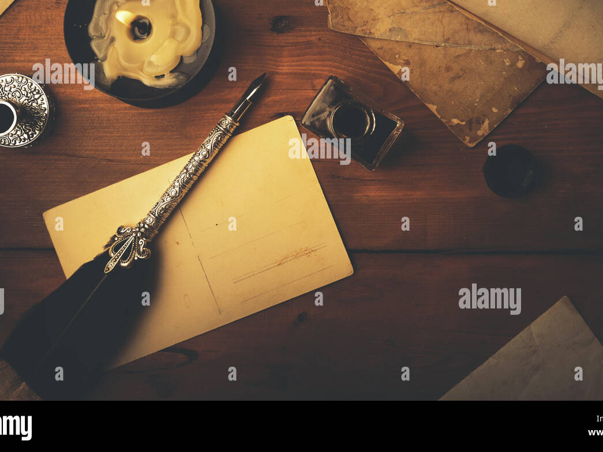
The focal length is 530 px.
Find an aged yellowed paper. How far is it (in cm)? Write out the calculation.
Pixel: (217, 235)
Opposite edges: (64, 269), (329, 210)
Span in pixels = √((329 − 64)² + (269 − 210)²) = 271 px
Real span ≈ 14.7 cm
Depth = focal length × real span / span in pixels = 530 × 14.7 / 271 = 28.7 cm
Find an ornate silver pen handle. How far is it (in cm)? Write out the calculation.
Pixel: (177, 190)
Opposite edges: (107, 272), (264, 75)
Span in pixels = √((264 − 107)² + (272 − 75)²) = 252 px
Real span ≈ 13.3 cm
Depth = focal length × real span / span in pixels = 530 × 13.3 / 252 = 28.0 cm
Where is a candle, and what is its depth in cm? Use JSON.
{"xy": [145, 27], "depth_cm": 26.3}
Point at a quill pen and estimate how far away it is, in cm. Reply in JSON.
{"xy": [104, 292], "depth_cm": 27.2}
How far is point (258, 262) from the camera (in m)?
0.283
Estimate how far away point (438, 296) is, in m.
0.278
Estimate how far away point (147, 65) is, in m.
0.258
